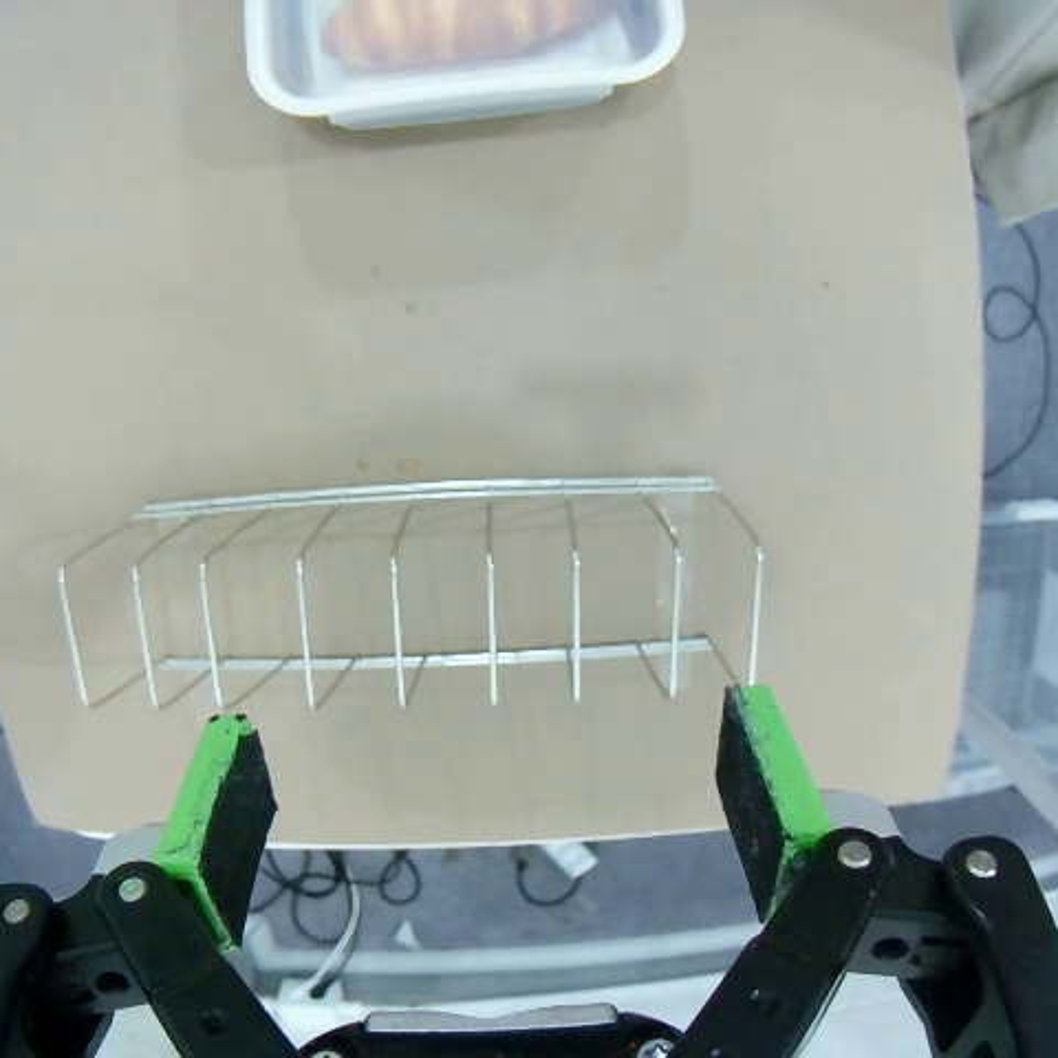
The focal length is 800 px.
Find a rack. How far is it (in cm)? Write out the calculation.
Location: (635, 594)
Edge pixels: (410, 486), (415, 693)
Size in the image = sqrt((415 - 410)**2 + (693 - 486)**2) = 207 px
Real size ~ 11.1 cm
Distance = focal length * real size / size in the image = 800 * 11.1 / 207 = 42.9 cm
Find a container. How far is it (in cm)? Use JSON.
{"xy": [578, 54], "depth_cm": 34.5}
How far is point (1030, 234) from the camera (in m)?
1.17
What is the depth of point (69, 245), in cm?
37.1
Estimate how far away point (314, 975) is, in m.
1.49
